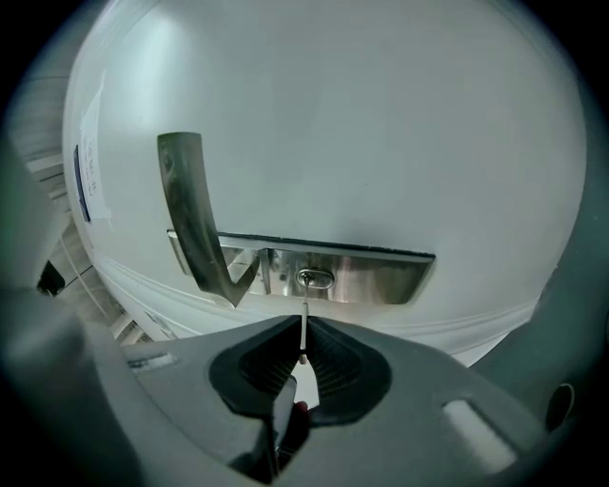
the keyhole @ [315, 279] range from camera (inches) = 5.2
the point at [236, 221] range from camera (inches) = 4.8
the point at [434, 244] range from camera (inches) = 4.3
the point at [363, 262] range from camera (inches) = 4.7
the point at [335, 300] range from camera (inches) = 5.7
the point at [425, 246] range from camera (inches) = 4.3
